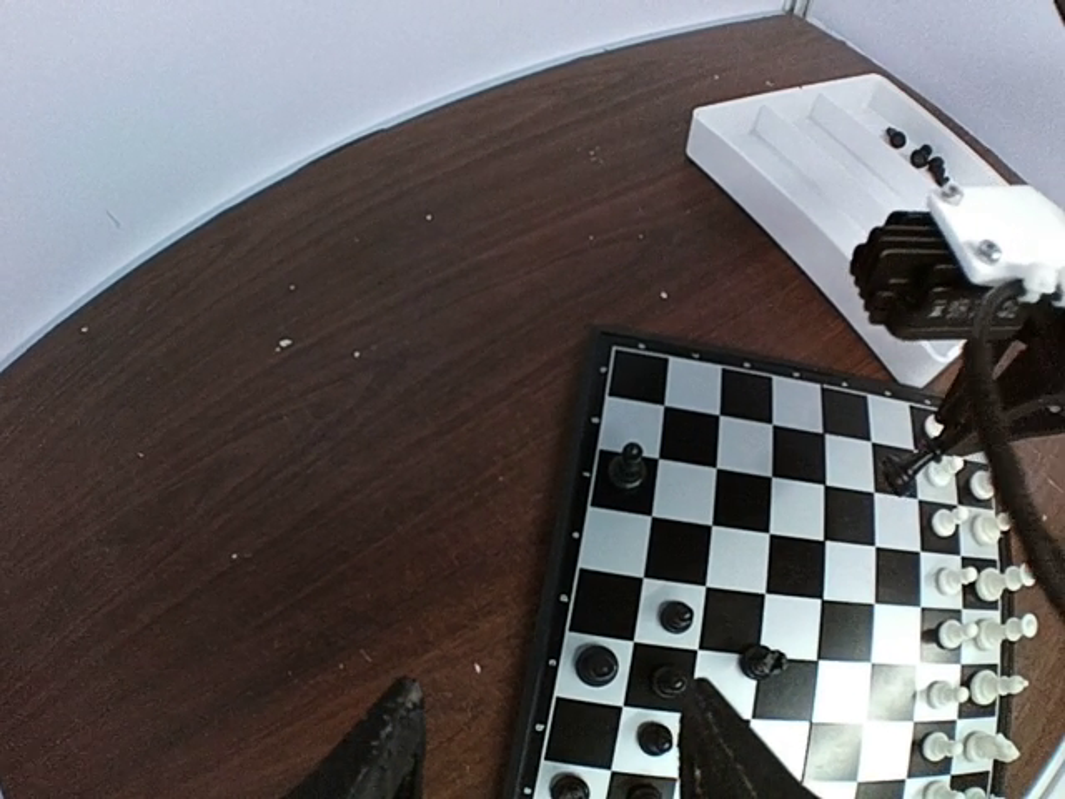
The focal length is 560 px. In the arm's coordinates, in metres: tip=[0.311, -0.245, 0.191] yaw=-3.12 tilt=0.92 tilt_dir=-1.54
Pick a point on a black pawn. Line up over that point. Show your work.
Black pawn: pixel (596, 665)
Where the gripper would land: (557, 698)
Error right in the image ≈ 0.018 m
Error up in the image ≈ 0.016 m
Image right, in the arm's axes = (cos(yaw), sin(yaw)) = (cos(-3.12), sin(-3.12)) = (-1.000, -0.022)
Image up, in the arm's axes = (-sin(yaw), cos(yaw)) = (0.022, -1.000)
Move = error right * image right + error up * image up = 0.018 * (-1.000, -0.022) + 0.016 * (0.022, -1.000) = (-0.018, -0.016) m
New position = tip + move = (0.311, -0.245) + (-0.018, -0.016) = (0.293, -0.261) m
Length of the move = sqrt((-0.018)^2 + (-0.016)^2) = 0.024 m
Lined up already (within 0.02 m)? 0.024 >= 0.02, so no
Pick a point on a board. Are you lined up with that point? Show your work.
Board: pixel (762, 520)
Where the gripper would land: (557, 698)
Error right in the image ≈ 0.107 m
Error up in the image ≈ 0.085 m
Image right, in the arm's axes = (cos(yaw), sin(yaw)) = (cos(-3.12), sin(-3.12)) = (-1.000, -0.022)
Image up, in the arm's axes = (-sin(yaw), cos(yaw)) = (0.022, -1.000)
Move = error right * image right + error up * image up = 0.107 * (-1.000, -0.022) + 0.085 * (0.022, -1.000) = (-0.105, -0.087) m
New position = tip + move = (0.311, -0.245) + (-0.105, -0.087) = (0.206, -0.332) m
Length of the move = sqrt((-0.105)^2 + (-0.087)^2) = 0.136 m
Lined up (within 0.02 m)? 0.136 >= 0.02, so no
